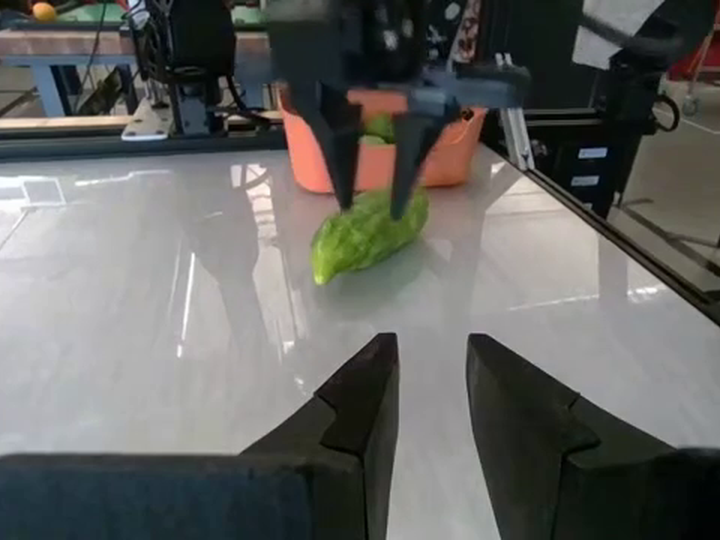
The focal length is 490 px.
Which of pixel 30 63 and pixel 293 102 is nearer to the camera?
pixel 293 102

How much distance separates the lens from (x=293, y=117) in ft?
1.42

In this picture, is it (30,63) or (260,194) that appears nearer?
(260,194)

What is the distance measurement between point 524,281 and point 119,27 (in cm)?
148.8

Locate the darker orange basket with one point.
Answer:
(315, 158)

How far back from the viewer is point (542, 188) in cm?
51.5

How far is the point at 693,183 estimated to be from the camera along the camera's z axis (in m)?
2.63

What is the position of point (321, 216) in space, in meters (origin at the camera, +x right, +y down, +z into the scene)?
(-0.034, -0.048, 0.441)

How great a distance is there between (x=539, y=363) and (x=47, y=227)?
40.3 centimetres

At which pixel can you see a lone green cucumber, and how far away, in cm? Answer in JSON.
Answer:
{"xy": [366, 237], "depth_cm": 34.2}

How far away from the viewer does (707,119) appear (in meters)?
3.39

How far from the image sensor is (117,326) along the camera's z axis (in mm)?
311

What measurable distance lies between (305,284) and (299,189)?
167 mm

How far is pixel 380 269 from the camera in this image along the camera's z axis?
0.37 meters

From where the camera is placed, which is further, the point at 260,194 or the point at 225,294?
the point at 260,194

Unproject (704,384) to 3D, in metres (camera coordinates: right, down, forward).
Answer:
(0.200, 0.067, 0.267)

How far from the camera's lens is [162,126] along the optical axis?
1.942 feet

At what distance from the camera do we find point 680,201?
242.4 cm

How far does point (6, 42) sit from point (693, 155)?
3.52 meters
